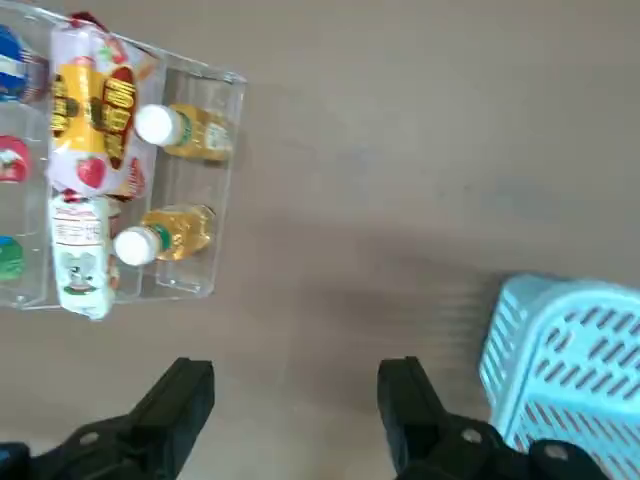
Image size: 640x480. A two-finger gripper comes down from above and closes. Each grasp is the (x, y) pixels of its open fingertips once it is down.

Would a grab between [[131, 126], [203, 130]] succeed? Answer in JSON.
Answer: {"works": true}

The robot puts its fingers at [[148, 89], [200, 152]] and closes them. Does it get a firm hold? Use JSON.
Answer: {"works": true}

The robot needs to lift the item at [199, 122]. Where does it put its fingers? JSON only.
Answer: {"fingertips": [[166, 156], [175, 98]]}

